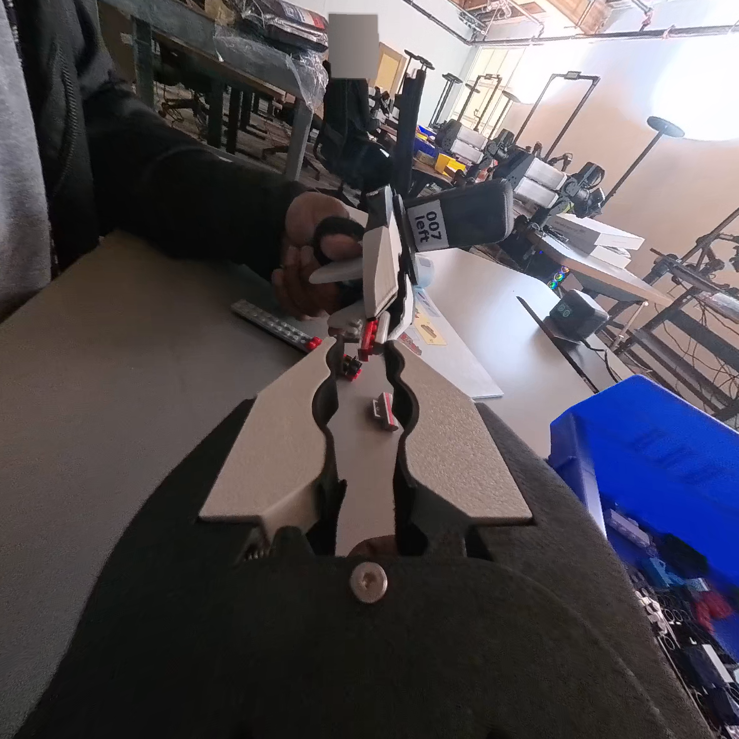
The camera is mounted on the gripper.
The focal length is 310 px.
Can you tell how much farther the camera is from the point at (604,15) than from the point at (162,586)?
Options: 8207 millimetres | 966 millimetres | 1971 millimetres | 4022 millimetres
4022 millimetres
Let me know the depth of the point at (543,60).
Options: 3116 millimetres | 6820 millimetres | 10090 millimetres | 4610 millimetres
4610 millimetres
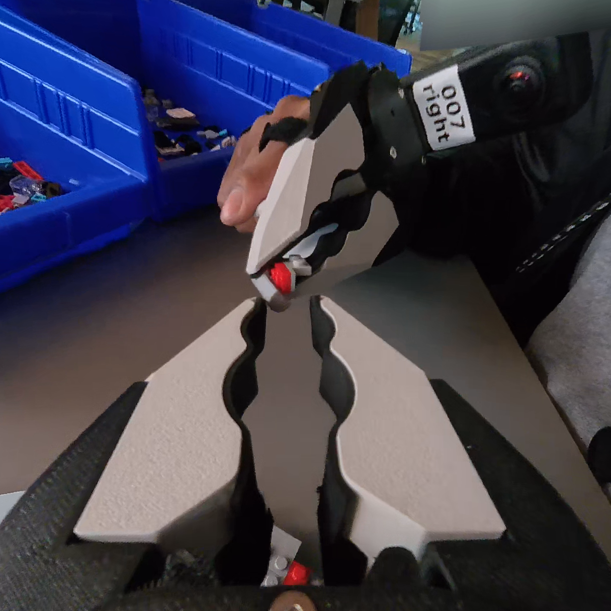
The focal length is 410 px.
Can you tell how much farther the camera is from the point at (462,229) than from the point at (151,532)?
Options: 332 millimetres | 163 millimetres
332 millimetres
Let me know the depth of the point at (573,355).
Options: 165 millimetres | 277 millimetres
277 millimetres
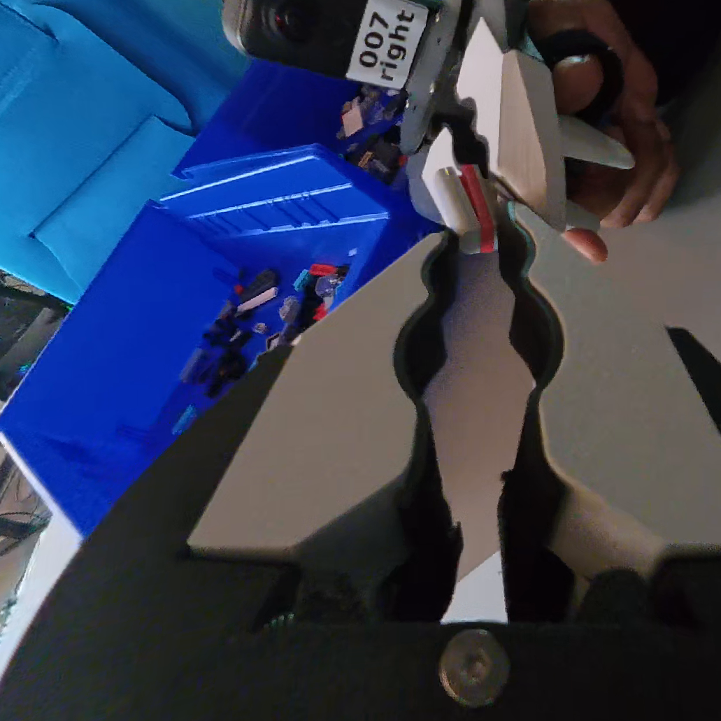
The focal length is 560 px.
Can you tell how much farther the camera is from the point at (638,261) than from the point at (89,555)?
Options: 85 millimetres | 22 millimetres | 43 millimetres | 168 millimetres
168 millimetres
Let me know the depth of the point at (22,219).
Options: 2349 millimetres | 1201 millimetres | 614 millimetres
614 millimetres
